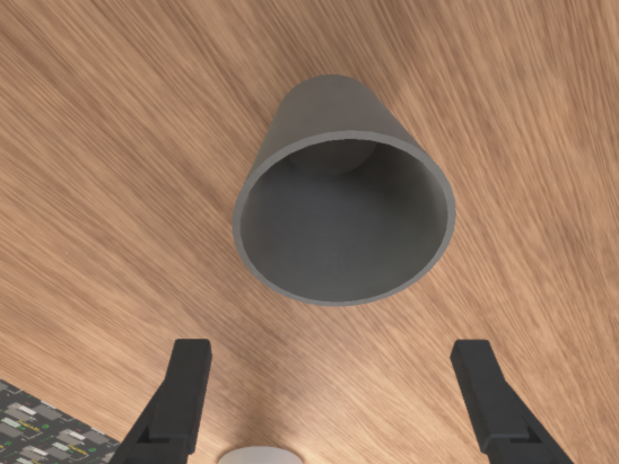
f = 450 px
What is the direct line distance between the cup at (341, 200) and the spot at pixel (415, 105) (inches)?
Approximately 2.4 inches.
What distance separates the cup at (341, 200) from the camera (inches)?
Approximately 9.4 inches.
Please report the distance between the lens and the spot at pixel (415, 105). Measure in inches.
Approximately 9.2 inches.
